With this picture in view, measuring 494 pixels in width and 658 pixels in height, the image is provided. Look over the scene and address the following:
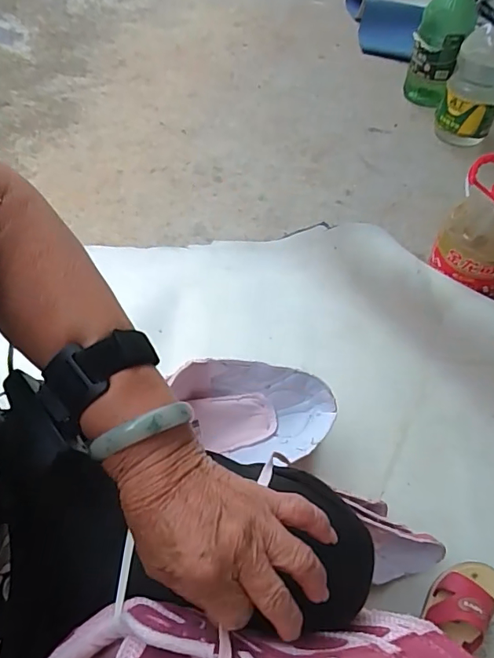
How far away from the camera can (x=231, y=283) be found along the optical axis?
1.080 m

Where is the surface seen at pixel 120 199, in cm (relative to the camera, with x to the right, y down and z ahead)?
(-32.2, -32.7, 124.6)

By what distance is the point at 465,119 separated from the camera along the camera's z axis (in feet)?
4.453

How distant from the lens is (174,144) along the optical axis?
4.539 feet

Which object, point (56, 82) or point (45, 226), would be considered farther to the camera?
point (56, 82)

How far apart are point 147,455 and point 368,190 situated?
46.08 inches

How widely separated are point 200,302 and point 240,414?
48.6cm

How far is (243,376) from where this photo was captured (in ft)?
2.011

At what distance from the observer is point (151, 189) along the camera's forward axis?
1276 millimetres

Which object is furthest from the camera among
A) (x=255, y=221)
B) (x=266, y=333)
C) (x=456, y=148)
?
(x=456, y=148)

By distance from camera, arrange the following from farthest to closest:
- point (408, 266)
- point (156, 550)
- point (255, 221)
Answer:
point (255, 221), point (408, 266), point (156, 550)

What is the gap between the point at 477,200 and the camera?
2.645ft

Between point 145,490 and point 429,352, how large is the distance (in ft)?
2.322

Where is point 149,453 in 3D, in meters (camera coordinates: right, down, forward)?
(-0.056, 0.073, 0.271)

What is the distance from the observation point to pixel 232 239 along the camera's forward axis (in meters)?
1.150

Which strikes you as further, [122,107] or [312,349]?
[122,107]

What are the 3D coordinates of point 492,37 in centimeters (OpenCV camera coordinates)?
(63.8, -75.2, 125.9)

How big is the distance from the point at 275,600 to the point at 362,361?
2.345 ft

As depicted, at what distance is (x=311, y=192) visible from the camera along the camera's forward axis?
1260mm

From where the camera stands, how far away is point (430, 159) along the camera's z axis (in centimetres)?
137.2

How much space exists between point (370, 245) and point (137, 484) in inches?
31.65

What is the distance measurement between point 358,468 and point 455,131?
1085 millimetres

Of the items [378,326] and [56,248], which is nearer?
[56,248]
